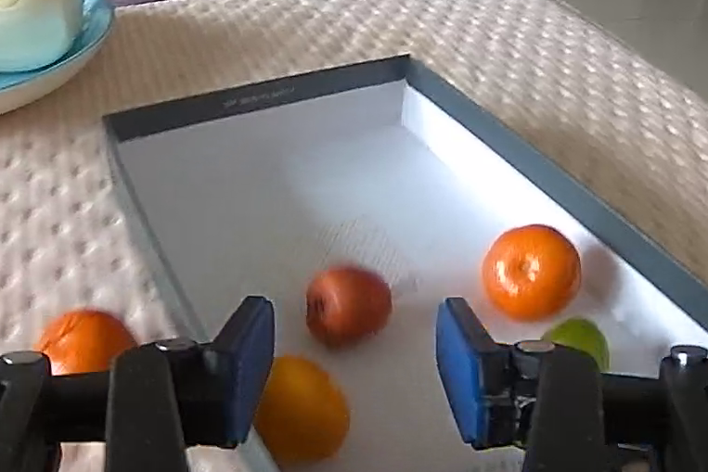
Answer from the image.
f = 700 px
If the tangerine at x=531, y=270 were mistakenly moved to exactly where the yellow-orange fruit at x=300, y=408 is, would it shift to the left or right? Answer in JSON. Answer: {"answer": "left"}
If a vertical line swept across the image from right to left, which would it hit last: the tangerine at x=531, y=270 or the yellow-orange fruit at x=300, y=408? Answer in JSON. Answer: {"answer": "the yellow-orange fruit"}
